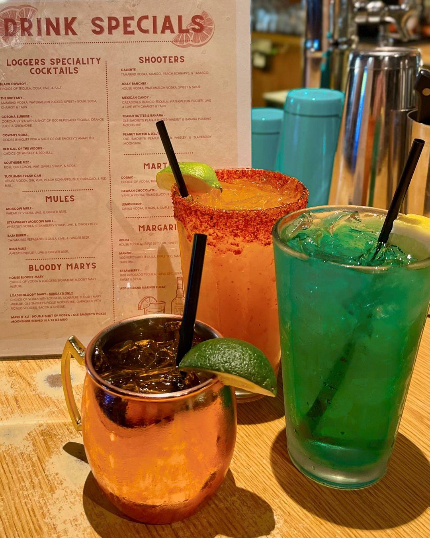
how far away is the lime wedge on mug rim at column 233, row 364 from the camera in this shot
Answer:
47.6 centimetres.
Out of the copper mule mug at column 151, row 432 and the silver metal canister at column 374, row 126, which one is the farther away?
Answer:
The silver metal canister.
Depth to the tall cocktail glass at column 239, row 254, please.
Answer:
58.0 centimetres.
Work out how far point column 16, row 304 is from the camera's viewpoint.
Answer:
64.9 centimetres.
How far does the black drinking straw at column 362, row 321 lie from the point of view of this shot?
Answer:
49.5 centimetres.
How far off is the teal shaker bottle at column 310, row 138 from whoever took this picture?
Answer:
83.6 centimetres.
